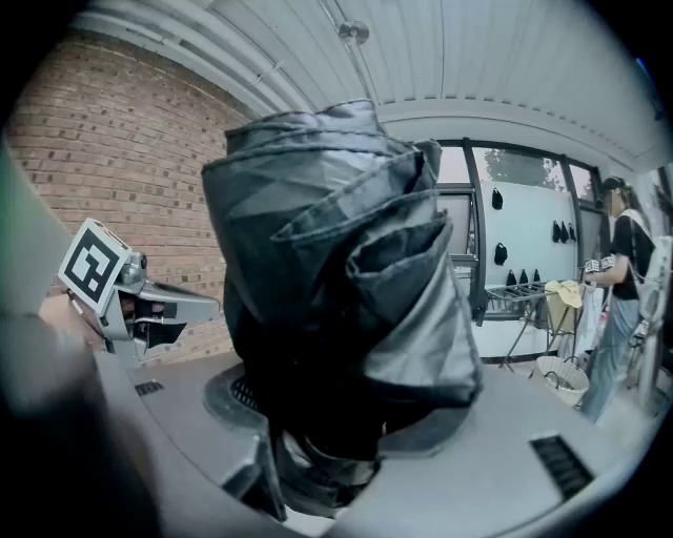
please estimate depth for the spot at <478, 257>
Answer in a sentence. The spot at <478, 257> has a depth from the camera of 1388 mm.
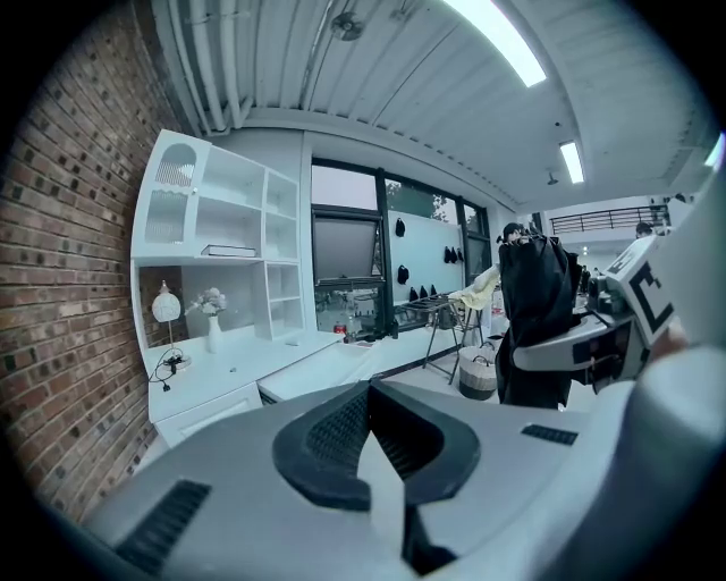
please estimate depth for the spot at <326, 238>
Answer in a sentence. The spot at <326, 238> has a depth from the camera of 1861 mm.
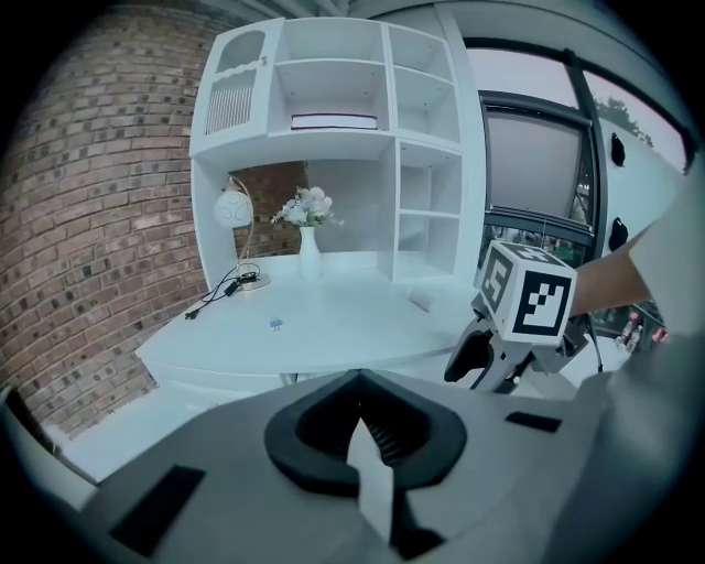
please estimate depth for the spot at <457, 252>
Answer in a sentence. The spot at <457, 252> has a depth from the camera of 599 mm.
